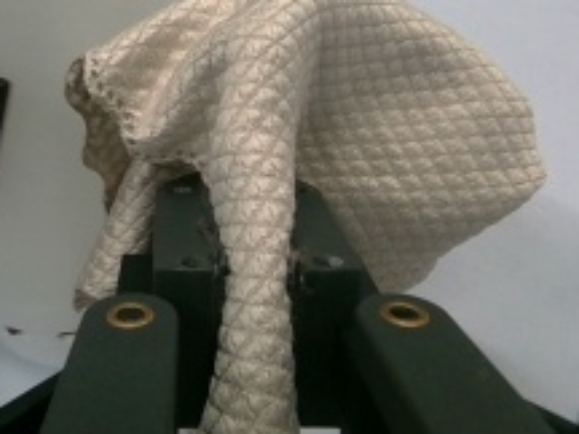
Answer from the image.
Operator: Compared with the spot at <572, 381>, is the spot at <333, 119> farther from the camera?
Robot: no
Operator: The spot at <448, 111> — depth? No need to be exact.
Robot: 0.10 m
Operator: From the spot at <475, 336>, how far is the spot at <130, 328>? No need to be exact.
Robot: 0.12 m
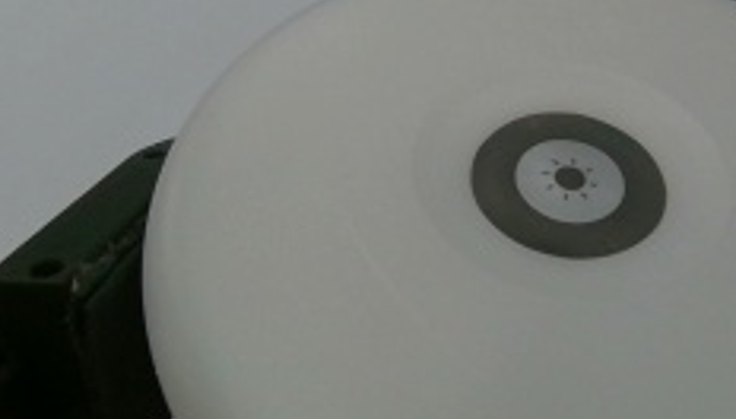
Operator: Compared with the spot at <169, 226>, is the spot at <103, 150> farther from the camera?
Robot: yes
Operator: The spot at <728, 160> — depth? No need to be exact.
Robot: 0.07 m
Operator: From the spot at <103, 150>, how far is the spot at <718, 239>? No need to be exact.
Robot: 0.23 m
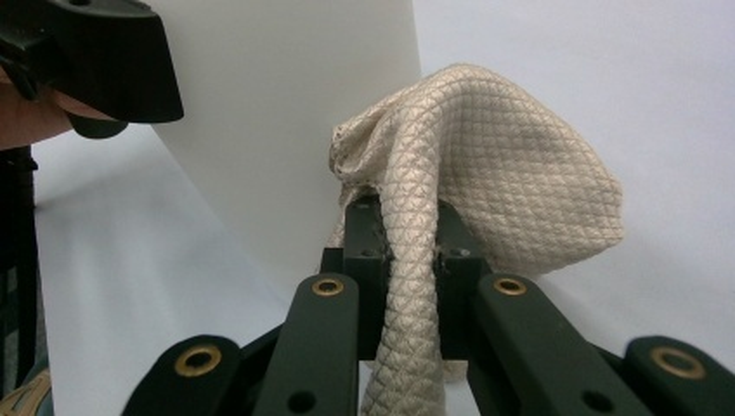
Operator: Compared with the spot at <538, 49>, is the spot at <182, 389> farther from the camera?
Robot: no
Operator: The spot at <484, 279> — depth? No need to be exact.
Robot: 0.07 m
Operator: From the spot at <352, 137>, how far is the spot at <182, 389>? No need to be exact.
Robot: 0.07 m
